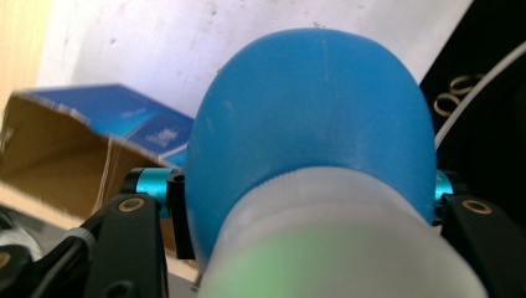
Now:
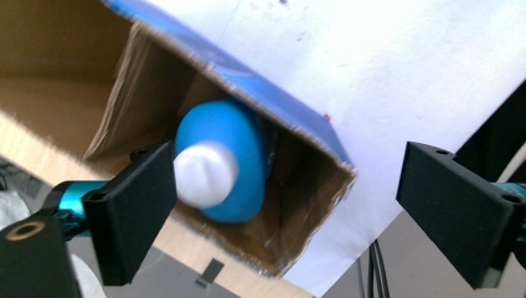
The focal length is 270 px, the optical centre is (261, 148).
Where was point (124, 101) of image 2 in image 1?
[112, 175]
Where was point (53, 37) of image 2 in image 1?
[57, 130]
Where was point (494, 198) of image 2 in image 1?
on the gripper
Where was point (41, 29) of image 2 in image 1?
[49, 128]
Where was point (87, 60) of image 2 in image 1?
[81, 135]
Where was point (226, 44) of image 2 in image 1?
[185, 102]
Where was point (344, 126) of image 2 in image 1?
hidden
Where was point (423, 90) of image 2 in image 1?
hidden
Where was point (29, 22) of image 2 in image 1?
[41, 127]
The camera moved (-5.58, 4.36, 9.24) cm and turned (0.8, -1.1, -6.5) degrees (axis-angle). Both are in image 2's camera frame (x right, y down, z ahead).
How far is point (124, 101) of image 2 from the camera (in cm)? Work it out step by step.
In image 1: (112, 175)
Lens distortion: small
Corrected for the turn = (112, 175) rotated by (-0.8, 1.1, 6.5) degrees = (116, 162)
Parallax in y = 162 - 101 = 61 px
Pixels from centre = 162 - 148 = 14 px
Depth = (focal length × move down - pixels from centre × move ahead) / parallax = (270 × 4.36 - 14 × 9.24) / 61 = (1177.2 - 129.36) / 61 = 1047.84 / 61 = 17.2 cm
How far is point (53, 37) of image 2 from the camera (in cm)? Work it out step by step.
In image 1: (57, 130)
Lens distortion: small
Corrected for the turn = (57, 130) rotated by (-0.8, 1.1, 6.5) degrees = (68, 112)
Parallax in y = 112 - 37 = 75 px
Pixels from centre = 112 - 148 = -36 px
Depth = (focal length × move down - pixels from centre × move ahead) / parallax = (270 × 4.36 - (-36) × 9.24) / 75 = (1177.2 - (-332.64)) / 75 = 1509.84 / 75 = 20.1 cm
